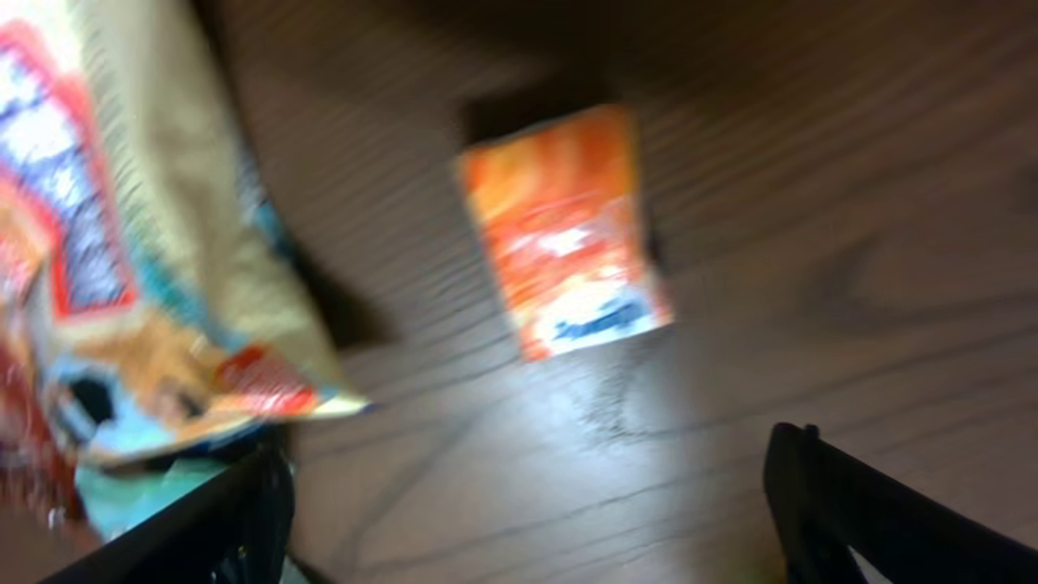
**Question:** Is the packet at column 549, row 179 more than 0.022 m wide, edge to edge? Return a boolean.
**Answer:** true

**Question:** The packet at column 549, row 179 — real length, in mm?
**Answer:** I make the packet at column 549, row 179 about 71 mm.

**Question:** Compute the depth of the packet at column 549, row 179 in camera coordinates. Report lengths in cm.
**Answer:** Depth: 15.5 cm.

